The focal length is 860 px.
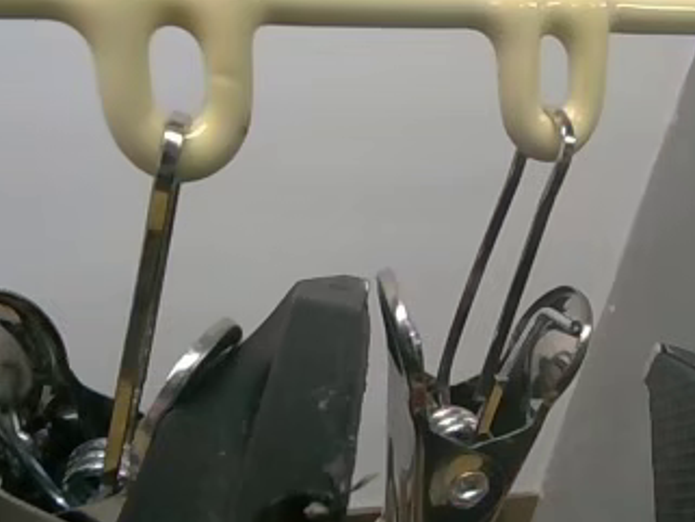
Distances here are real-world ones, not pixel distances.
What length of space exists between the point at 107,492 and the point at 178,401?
41mm

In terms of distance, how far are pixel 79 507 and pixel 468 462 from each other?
2.03 inches

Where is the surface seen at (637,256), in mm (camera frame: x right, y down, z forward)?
(351, -6, 1001)

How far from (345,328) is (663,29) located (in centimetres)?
7.9

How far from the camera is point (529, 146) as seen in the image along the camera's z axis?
12.4cm

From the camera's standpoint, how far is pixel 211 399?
76 millimetres

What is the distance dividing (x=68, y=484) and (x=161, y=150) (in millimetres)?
49

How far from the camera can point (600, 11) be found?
0.398 ft

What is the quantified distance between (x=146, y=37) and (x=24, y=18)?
0.013 meters

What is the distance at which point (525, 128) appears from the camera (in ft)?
0.403

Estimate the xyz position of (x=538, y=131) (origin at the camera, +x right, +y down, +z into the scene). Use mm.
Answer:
(28, -19, 123)

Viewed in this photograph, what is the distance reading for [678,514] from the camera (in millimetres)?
85

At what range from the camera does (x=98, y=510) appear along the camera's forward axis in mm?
103

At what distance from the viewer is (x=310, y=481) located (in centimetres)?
6.4

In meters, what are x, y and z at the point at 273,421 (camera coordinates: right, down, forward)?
(-0.006, 0.013, 0.070)

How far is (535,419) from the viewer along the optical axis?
0.140 meters

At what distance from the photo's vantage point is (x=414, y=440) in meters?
0.118
